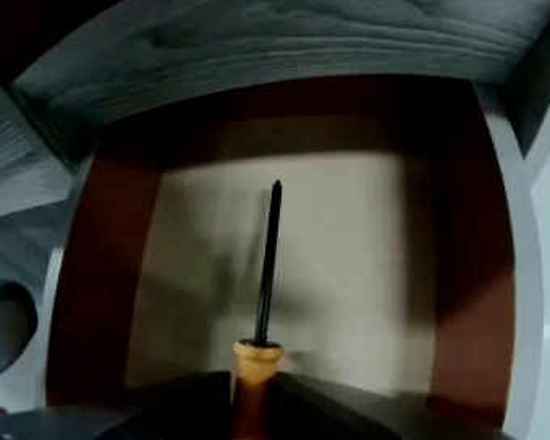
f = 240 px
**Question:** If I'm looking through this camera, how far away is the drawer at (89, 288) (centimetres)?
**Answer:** 10.3 centimetres

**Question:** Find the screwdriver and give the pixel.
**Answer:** (256, 401)

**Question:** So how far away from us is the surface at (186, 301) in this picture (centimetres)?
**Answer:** 12.8 centimetres

